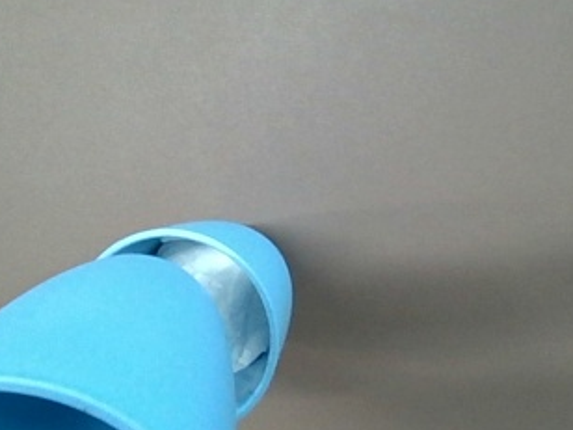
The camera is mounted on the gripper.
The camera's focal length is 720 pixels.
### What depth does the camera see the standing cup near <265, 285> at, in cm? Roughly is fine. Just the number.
28

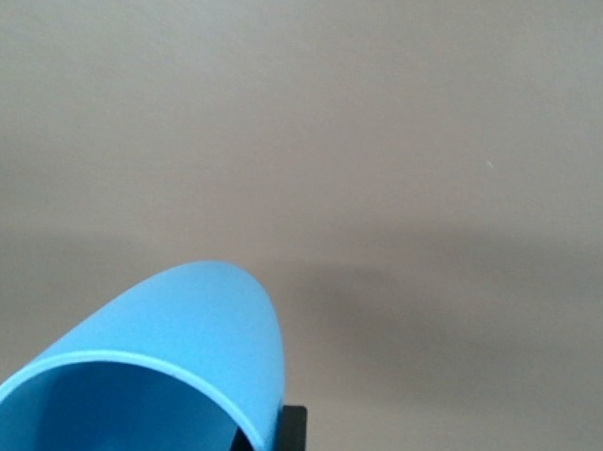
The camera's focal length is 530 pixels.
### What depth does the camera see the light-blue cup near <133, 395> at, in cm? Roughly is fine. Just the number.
18

